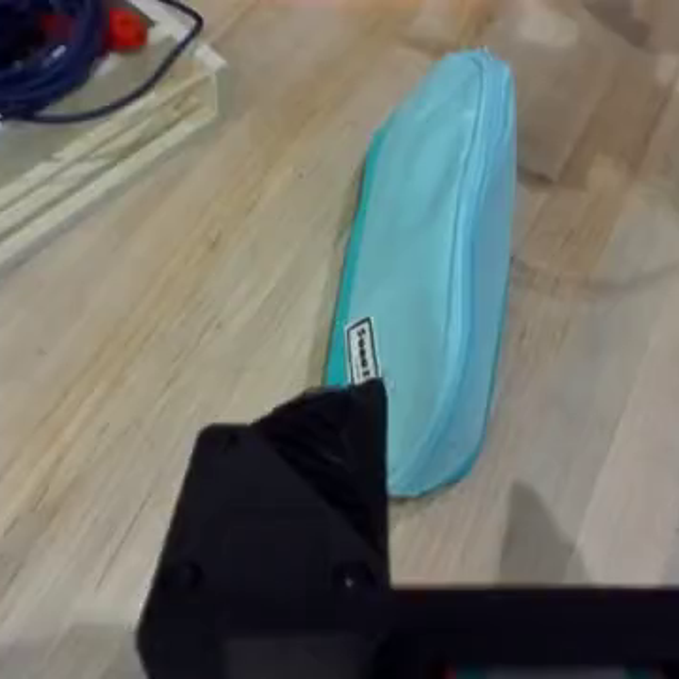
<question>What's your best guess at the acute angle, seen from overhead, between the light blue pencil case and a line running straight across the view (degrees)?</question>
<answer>82</answer>
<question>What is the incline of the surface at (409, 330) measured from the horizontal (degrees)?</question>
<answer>66</answer>
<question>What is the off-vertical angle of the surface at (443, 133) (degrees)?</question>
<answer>48</answer>
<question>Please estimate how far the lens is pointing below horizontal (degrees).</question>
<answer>64</answer>
